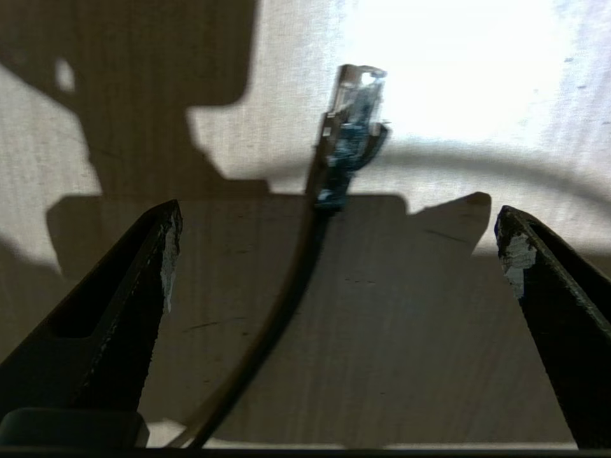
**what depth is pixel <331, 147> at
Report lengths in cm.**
around 12.6 centimeters

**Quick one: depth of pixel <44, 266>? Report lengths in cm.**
around 15.2 centimeters

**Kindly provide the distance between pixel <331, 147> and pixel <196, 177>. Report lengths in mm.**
around 45 millimeters

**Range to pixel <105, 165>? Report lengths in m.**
around 0.135 meters

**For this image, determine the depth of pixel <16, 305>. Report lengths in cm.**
around 16.1 centimeters

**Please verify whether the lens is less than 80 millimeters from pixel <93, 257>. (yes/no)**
no

